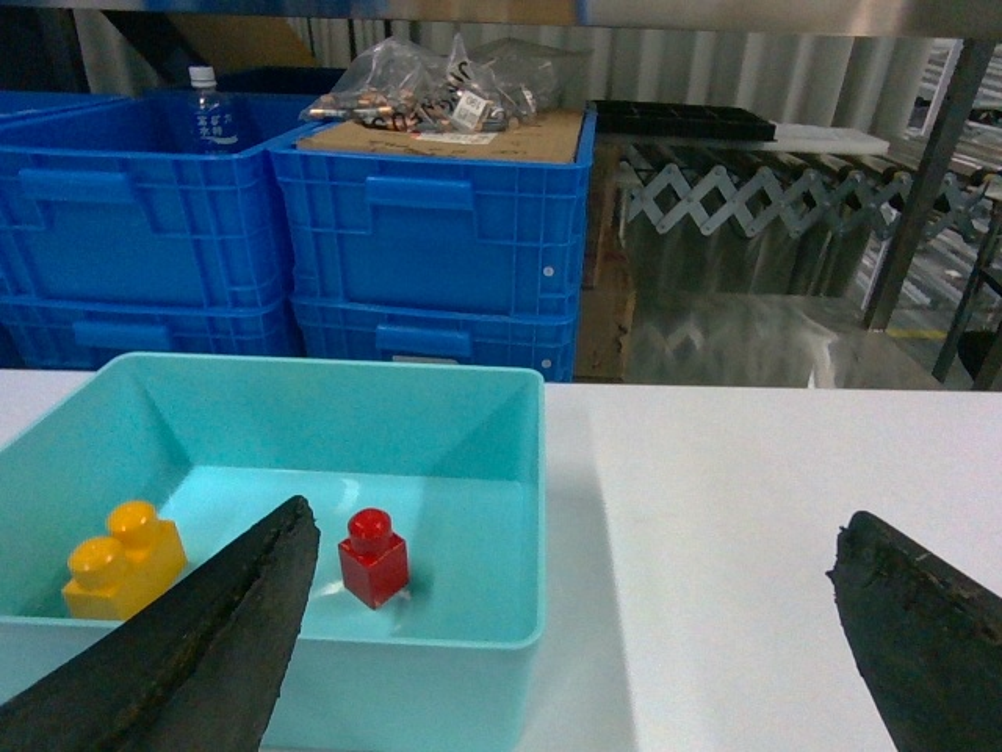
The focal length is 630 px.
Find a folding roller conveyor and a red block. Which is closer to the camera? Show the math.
Folding roller conveyor: pixel (736, 195), depth ≈ 147.7 cm
Red block: pixel (373, 558), depth ≈ 37.6 cm
Compare the depths: 37.6 < 147.7
Closer: red block
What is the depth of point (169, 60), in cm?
133.7
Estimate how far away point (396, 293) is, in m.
0.672
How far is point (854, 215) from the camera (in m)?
1.520
